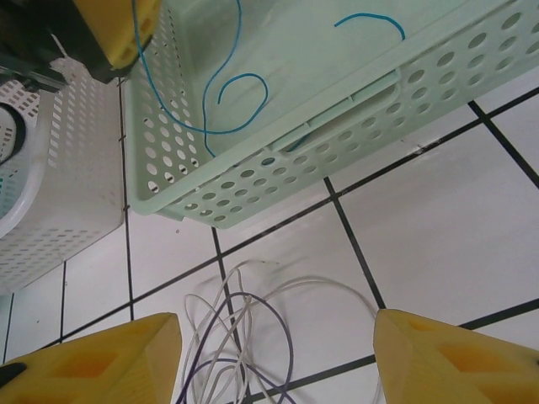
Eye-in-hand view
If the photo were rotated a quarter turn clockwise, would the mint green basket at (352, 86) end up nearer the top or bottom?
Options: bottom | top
bottom
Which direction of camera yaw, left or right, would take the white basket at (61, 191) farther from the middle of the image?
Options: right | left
right
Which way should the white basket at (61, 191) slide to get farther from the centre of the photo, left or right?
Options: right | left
left
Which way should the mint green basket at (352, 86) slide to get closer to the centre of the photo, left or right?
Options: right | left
left
